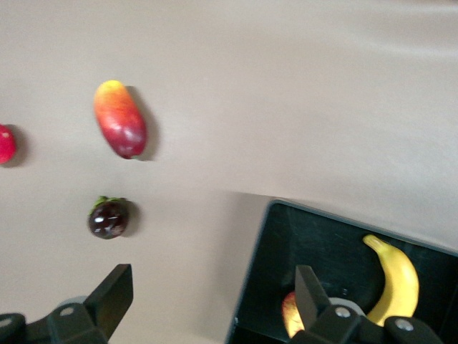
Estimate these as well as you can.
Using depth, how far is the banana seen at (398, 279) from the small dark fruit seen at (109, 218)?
~42.5 cm

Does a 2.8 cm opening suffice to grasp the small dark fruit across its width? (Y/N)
N

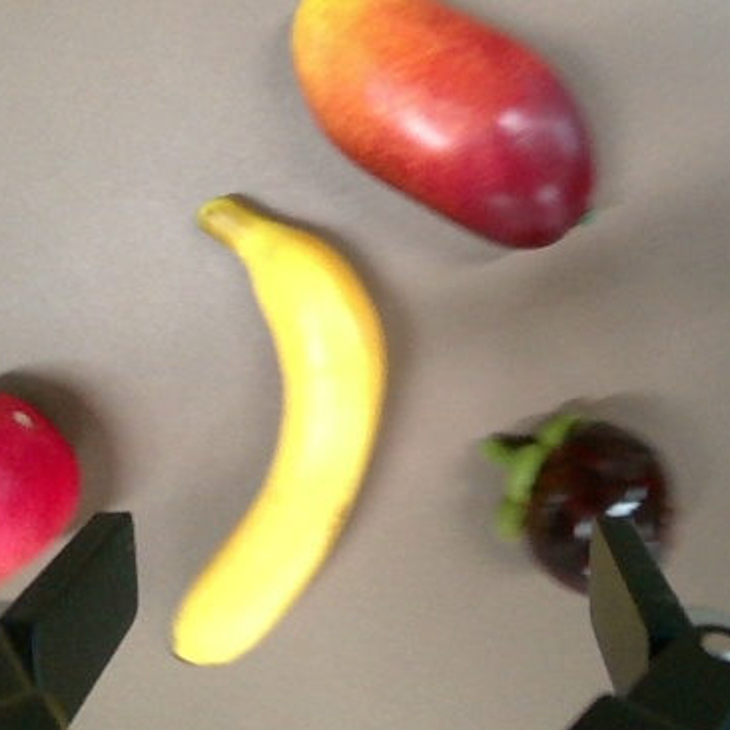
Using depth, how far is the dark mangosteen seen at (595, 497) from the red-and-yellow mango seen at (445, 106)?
~14.2 cm

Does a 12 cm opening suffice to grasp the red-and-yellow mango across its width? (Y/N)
Y

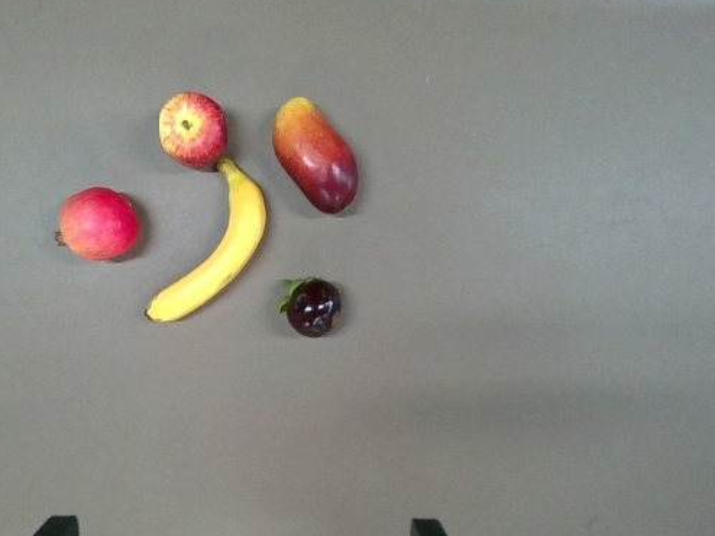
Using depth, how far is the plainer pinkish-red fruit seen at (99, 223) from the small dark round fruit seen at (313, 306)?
~23.1 cm

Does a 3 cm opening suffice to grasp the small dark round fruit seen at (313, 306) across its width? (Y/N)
N

